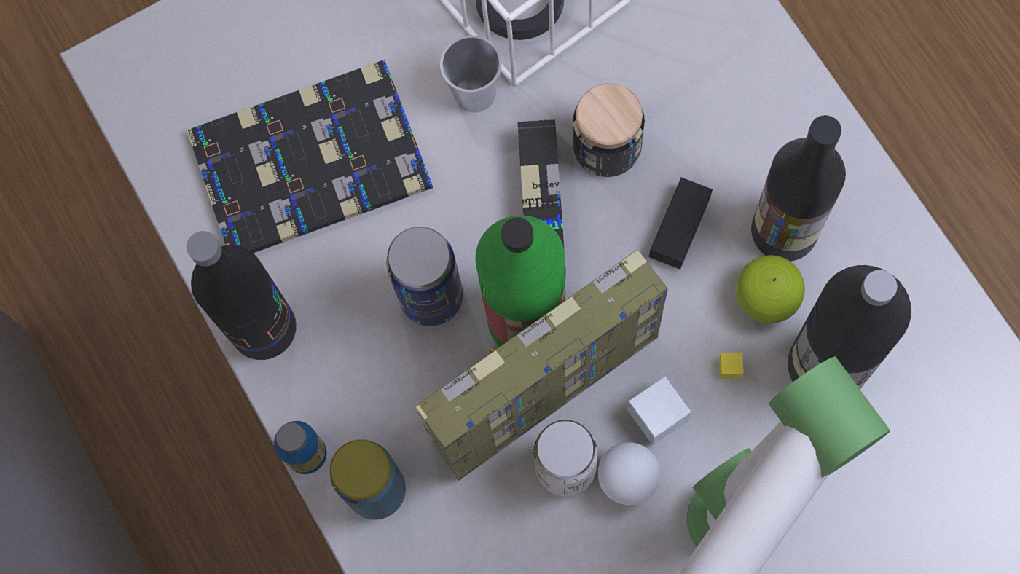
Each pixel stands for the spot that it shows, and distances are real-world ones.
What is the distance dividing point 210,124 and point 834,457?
89.3 cm

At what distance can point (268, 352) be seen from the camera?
5.665ft

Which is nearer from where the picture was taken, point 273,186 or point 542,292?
point 542,292

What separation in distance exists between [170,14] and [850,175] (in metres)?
0.829

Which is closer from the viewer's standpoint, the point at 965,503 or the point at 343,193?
the point at 965,503

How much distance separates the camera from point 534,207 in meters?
1.749

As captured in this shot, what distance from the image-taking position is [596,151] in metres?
1.722

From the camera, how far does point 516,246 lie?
1451mm

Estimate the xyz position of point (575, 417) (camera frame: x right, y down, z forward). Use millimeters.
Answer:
(72, 143, 1720)

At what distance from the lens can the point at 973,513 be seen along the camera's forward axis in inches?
65.88

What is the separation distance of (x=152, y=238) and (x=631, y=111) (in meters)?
1.111

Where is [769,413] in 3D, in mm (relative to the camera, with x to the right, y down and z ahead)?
(285, 139, 1713)

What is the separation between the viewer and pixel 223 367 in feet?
8.154

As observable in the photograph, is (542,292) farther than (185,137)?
No

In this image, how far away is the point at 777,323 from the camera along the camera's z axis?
1.741m

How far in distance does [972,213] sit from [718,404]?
0.975 metres

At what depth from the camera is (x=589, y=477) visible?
64.38 inches
